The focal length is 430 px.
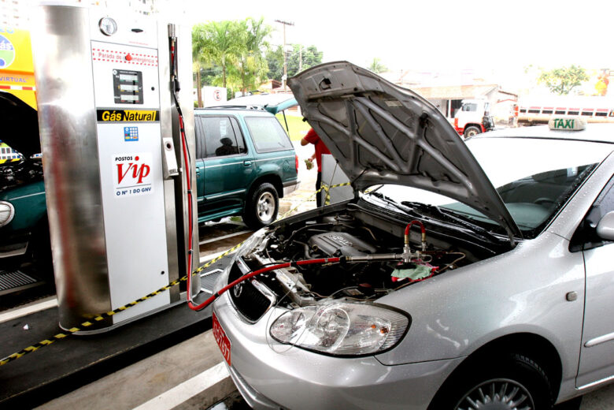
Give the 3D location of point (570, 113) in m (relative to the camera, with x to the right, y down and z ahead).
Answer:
(14.56, -5.03, 23.92)

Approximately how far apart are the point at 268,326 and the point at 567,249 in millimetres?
1450

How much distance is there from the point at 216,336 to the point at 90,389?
109 centimetres

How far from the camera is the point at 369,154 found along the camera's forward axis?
2932mm

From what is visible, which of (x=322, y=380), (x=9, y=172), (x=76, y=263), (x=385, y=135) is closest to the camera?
(x=322, y=380)

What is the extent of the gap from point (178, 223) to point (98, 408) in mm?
1552

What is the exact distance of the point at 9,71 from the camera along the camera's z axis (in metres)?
6.30

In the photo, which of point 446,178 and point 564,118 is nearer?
point 446,178

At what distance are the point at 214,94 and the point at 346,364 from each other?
70.8 feet

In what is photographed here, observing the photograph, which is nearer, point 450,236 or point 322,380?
point 322,380

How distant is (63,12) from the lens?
2752 mm

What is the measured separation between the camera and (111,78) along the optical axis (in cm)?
299

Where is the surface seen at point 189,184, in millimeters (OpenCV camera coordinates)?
(-984, -168, 3615)

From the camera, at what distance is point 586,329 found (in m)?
2.08

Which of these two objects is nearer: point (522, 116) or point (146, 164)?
point (146, 164)

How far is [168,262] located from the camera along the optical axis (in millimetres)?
3625

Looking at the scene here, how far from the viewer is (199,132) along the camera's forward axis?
563 centimetres

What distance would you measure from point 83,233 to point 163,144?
34.2 inches

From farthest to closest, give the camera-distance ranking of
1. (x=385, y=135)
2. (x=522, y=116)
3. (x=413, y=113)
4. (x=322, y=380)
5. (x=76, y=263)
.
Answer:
(x=522, y=116), (x=76, y=263), (x=385, y=135), (x=413, y=113), (x=322, y=380)

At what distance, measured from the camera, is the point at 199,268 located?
3.91 m

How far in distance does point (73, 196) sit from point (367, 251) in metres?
2.05

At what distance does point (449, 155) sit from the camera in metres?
2.14

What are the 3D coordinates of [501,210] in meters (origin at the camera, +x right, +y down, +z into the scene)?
(0.92, 0.02, 2.05)
